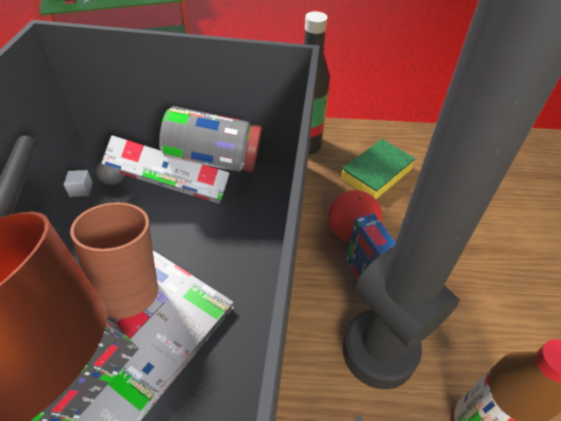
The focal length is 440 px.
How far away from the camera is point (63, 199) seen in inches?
27.00

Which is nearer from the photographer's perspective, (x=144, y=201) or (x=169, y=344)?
(x=169, y=344)

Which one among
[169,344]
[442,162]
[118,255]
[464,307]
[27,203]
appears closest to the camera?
[442,162]

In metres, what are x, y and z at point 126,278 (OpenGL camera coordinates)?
(-0.170, -0.075, -0.489)

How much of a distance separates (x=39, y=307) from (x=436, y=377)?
1.420 ft

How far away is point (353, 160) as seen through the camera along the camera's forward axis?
0.728 meters

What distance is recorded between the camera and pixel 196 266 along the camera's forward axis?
2.007ft

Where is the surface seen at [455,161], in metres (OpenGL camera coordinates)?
(0.107, 0.030, -0.271)

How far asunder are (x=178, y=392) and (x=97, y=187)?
0.363 metres

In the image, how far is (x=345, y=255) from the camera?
2.081 ft

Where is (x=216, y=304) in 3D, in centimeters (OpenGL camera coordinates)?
(-8.0, -11.9, -55.6)

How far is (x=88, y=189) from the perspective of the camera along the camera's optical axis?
27.09 inches

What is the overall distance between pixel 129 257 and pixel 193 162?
8.67 inches

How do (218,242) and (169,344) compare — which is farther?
(218,242)

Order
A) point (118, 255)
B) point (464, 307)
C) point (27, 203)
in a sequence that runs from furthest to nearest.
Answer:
1. point (27, 203)
2. point (464, 307)
3. point (118, 255)

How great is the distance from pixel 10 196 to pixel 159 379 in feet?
0.817

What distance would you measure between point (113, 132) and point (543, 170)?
739 mm

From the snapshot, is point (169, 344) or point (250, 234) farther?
point (250, 234)

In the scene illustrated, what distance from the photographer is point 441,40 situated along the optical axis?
2298 millimetres

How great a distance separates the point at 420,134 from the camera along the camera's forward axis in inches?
32.28

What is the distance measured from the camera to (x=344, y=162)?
0.763 metres

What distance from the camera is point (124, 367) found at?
1.643 ft

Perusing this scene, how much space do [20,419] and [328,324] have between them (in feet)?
1.156
